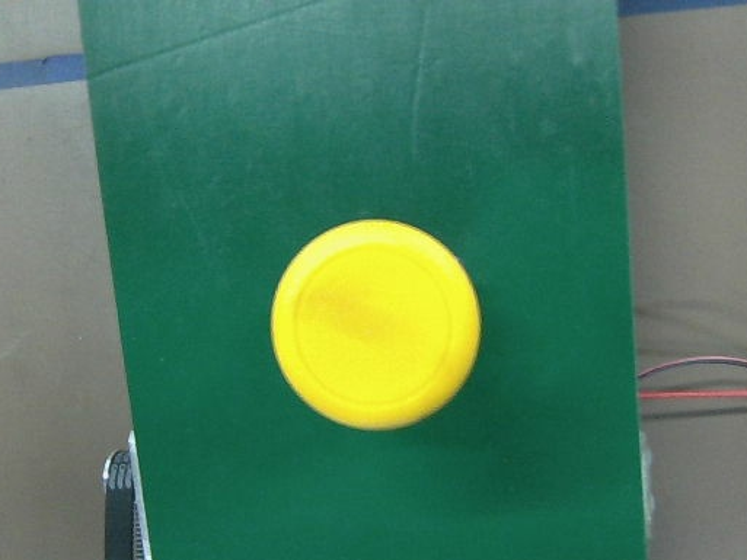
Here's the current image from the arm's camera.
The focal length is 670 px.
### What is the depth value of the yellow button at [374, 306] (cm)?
15

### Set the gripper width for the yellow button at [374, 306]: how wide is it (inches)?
2

